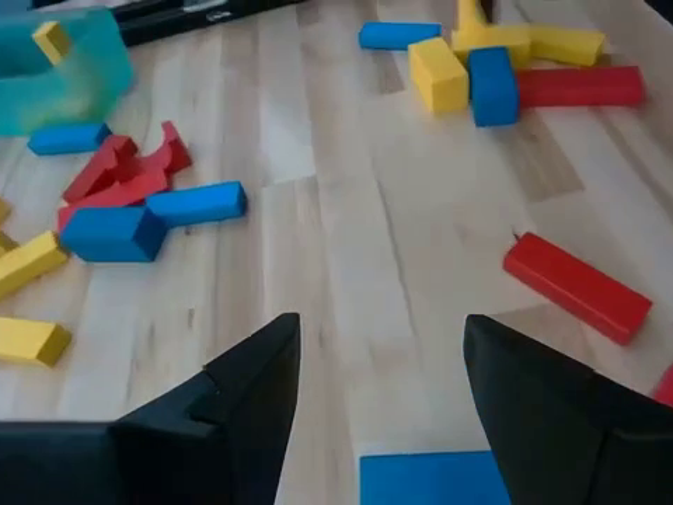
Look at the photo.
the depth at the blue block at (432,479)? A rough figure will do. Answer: around 20cm
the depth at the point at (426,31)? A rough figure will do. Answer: around 42cm
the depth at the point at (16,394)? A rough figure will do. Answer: around 29cm
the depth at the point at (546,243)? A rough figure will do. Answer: around 26cm
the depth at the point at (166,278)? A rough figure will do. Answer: around 32cm
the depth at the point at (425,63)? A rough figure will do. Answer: around 36cm
